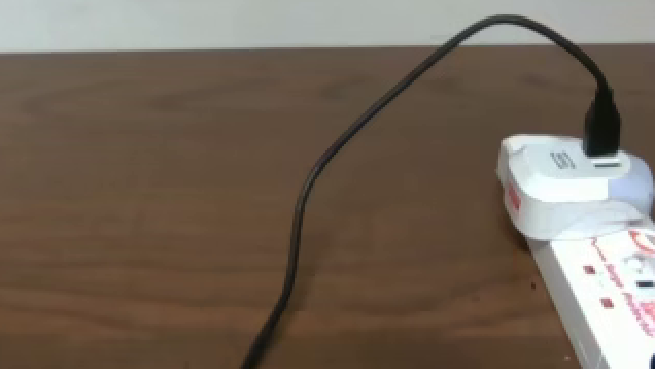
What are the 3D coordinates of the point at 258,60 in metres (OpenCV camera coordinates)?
(-0.061, -0.110, 0.587)

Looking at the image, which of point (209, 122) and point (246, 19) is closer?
point (209, 122)

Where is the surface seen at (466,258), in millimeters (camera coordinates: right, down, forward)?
(75, 40, 367)

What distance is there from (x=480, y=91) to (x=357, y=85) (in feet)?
0.325

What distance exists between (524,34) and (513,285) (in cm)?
33.4

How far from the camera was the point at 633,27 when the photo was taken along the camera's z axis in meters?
0.603

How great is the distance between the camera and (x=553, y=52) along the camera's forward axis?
1.954ft

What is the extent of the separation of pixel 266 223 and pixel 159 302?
8.1cm

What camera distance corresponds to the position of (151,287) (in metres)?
0.352

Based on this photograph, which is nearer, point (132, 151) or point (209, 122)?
point (132, 151)

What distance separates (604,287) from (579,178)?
0.055 m

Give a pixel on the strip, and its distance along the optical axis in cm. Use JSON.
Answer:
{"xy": [608, 289], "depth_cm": 30.8}

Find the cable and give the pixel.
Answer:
(268, 328)

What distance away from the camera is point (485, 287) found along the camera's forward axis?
34.9cm

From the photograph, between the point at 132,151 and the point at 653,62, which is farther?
the point at 653,62

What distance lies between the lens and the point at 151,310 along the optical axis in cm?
33.7

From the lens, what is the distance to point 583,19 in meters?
0.599

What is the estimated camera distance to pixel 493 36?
2.003 ft

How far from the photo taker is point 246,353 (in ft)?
1.030
